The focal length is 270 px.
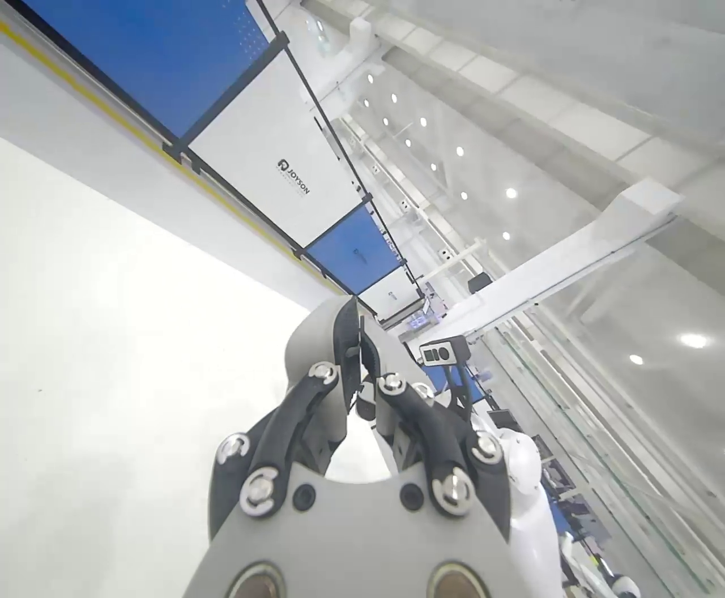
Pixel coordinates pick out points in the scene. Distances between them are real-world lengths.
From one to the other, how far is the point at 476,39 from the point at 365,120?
321.3cm

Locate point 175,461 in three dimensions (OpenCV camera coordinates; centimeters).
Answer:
(-18.9, 15.5, 26.6)

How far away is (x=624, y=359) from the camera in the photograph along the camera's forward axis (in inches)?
135.57

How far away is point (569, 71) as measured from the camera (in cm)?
229.2

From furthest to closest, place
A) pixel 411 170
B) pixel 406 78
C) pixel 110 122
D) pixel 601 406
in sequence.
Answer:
1. pixel 411 170
2. pixel 406 78
3. pixel 601 406
4. pixel 110 122

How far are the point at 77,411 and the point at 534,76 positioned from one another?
4.142 m

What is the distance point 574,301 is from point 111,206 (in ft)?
15.884

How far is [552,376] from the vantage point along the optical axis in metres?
4.169

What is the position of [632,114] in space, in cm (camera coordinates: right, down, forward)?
(238.6, -171.8, 206.4)

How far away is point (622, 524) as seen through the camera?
3.360 m

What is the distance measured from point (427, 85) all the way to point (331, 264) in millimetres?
3780

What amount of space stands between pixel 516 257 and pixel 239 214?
4.191m

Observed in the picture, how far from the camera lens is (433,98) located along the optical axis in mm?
4066

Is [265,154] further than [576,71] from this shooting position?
No

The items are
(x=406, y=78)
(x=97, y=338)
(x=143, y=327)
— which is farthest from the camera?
(x=406, y=78)

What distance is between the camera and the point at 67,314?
24.5cm

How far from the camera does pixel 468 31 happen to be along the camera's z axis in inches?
116.12

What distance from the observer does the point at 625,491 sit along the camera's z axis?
3.411 m

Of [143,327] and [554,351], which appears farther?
[554,351]

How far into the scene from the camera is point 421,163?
522.4 cm

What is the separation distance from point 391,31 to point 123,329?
5.631 m

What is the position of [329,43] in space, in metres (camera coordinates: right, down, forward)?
(-0.471, -4.902, 4.572)
